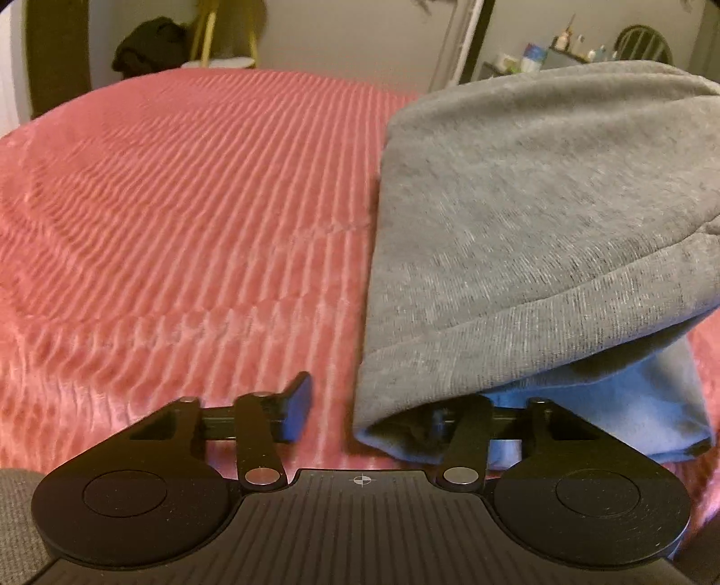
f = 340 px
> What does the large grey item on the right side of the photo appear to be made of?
It appears to be made of soft woven or knitted fabric.
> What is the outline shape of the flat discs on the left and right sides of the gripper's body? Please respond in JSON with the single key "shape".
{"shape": "circular"}
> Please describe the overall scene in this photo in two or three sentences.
A black gripper at the bottom of the view is positioned over a surface covered with a ribbed, pinkish-red cloth. A piece of grey fabric rises from between the gripper's fingers and extends to the right, with a light blue cloth beneath it. In the background there are pale walls, a dark item, yellowish legs of a piece of furniture and several small containers.
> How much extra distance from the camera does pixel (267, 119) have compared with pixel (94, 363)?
197 mm.
